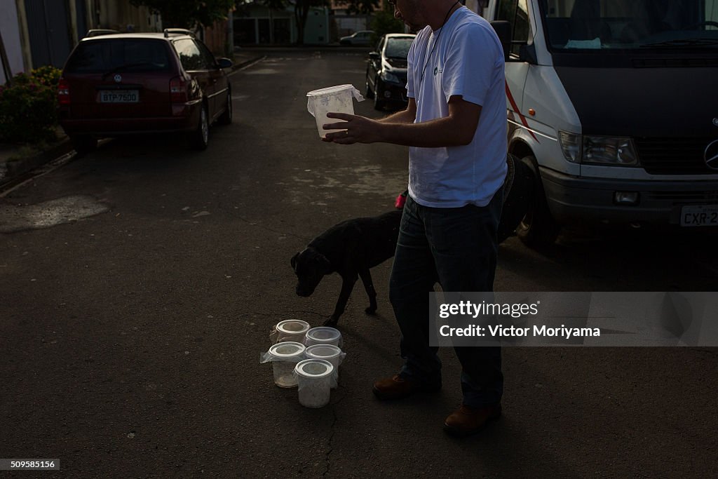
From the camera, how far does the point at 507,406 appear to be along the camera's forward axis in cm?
352

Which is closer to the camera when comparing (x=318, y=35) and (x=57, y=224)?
(x=57, y=224)

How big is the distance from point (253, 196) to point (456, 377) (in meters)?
4.55

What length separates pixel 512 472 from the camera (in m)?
2.96

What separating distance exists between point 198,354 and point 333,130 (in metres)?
1.78

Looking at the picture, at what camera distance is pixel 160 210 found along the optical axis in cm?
734

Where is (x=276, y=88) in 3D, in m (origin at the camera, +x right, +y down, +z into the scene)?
(-2.38, -4.38, 20.28)

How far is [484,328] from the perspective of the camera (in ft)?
10.2

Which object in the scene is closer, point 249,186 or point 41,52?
point 249,186

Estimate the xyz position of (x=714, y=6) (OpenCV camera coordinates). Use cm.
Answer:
(295, -193, 581)

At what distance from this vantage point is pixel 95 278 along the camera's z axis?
17.5 ft

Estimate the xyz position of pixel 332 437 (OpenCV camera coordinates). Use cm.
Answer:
(-12, 92, 323)

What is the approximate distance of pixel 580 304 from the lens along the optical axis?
488 centimetres

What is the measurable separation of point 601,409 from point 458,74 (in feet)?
6.20

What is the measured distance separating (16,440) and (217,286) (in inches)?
84.4

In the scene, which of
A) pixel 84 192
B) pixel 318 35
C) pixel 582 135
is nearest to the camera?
pixel 582 135

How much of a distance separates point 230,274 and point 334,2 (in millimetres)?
64981

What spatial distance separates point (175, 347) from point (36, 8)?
1669 centimetres

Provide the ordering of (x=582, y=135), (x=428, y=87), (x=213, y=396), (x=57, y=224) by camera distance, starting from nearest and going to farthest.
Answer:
(x=428, y=87) < (x=213, y=396) < (x=582, y=135) < (x=57, y=224)

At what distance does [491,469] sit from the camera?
9.78 ft

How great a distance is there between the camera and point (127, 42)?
32.3ft

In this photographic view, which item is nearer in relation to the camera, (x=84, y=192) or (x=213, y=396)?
(x=213, y=396)

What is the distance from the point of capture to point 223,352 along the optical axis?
13.5ft
